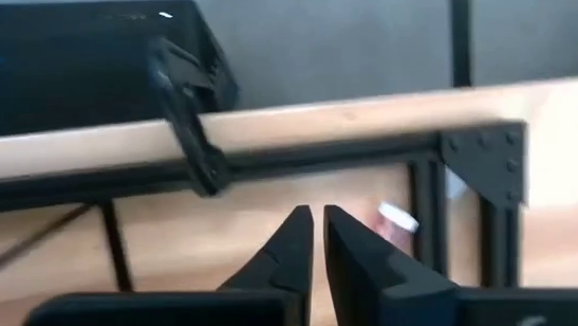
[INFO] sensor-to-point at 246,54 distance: 102.2 cm
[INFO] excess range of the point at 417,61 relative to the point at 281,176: 84.1 cm
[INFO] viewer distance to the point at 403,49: 105.9 cm
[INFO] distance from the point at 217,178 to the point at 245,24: 90.1 cm
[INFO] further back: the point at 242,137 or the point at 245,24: the point at 245,24
